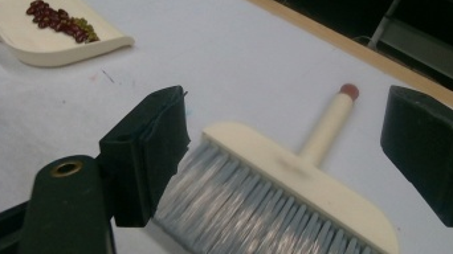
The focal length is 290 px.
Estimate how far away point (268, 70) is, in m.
0.350
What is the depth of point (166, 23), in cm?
37.8
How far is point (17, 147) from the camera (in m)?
0.202
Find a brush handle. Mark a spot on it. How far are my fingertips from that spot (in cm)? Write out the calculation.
Where the fingertips would meet: at (284, 111), depth ≈ 11.2 cm
Brush handle: at (329, 125), depth ≈ 27.5 cm
Forward = object depth − fingertip depth = 27.5 − 11.2 = 16.3 cm
Right of the fingertips ≈ 5.5 cm
Down from the fingertips ≈ 2.2 cm
Straight-line distance = √(forward² + right² + down²) = √(16.3² + 5.5² + 2.2²) = 17.3 cm
